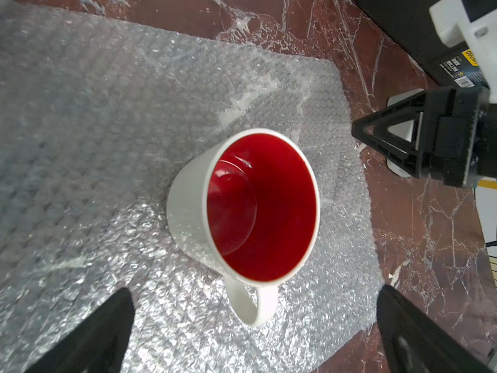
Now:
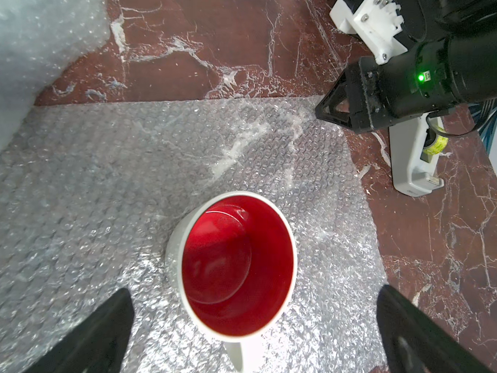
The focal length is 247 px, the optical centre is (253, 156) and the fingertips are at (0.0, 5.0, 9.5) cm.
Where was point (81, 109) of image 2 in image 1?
[74, 18]
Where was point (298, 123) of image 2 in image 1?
[307, 86]
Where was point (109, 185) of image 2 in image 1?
[105, 114]
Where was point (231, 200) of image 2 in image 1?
[241, 152]
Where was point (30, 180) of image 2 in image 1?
[5, 90]
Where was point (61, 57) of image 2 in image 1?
out of view
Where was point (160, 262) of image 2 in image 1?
[160, 208]
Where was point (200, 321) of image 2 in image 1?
[222, 260]
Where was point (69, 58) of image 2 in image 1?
out of view
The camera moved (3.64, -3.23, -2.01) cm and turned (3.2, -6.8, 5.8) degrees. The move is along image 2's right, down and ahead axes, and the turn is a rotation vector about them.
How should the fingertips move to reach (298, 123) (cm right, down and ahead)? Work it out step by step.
Match in image 1: (307, 86)
Lens distortion: small
Without the rotation = (307, 86) rotated by (-3.2, 6.8, -5.8) degrees = (331, 92)
Shift in x = 331 - 298 = 33 px
Pixels from centre = 331 - 253 = 78 px
Depth = (focal length * move right - pixels from centre * move ahead) / shift = (247 * 3.64 - 78 * (-2.01)) / 33 = (899.08 - (-156.78)) / 33 = 1055.86 / 33 = 32.0 cm
Right of the camera ≈ 5.8 cm
Down from the camera ≈ -4.0 cm
From the fingertips = (right, down, depth) - fingertips = (5.8, -4.0, 32.0) - (0.0, 5.0, 9.5) = (5.8, -9.0, 22.5) cm
Between the fingers? no
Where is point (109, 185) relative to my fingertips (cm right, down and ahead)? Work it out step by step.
Match in image 1: (105, 114)
Lens distortion: small, but non-square pixels can throw off triangulation
Depth ≈ 21.4 cm
Right of the camera = (x - centre x) * depth / focal length = (109 - 253) * 21.4 / 247 = -12.5 cm
Down from the camera = (y - centre y) * depth / focal length = (185 - 156) * 21.4 / 247 = 2.5 cm
From the fingertips = (right, down, depth) - fingertips = (-12.5, 2.5, 21.4) - (0.0, 5.0, 9.5) = (-12.5, -2.5, 11.9) cm
Between the fingers? no
